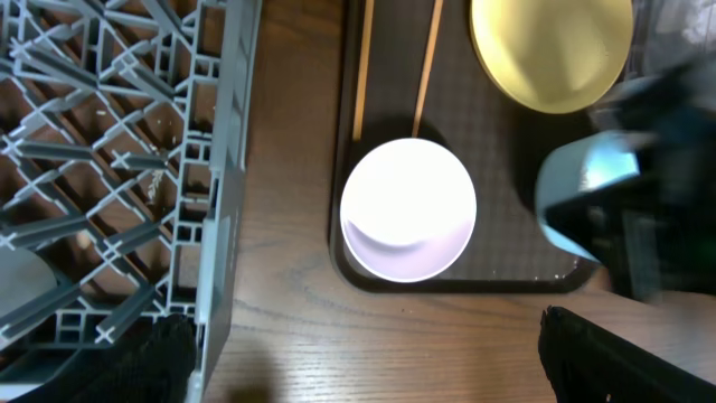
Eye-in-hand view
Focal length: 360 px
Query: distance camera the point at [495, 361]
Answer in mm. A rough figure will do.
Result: About 391 mm from the camera.
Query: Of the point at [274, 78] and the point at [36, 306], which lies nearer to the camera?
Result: Going with the point at [36, 306].
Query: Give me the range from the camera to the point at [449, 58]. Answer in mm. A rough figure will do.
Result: Roughly 349 mm.
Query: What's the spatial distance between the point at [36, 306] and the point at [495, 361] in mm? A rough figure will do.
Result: It's about 402 mm.
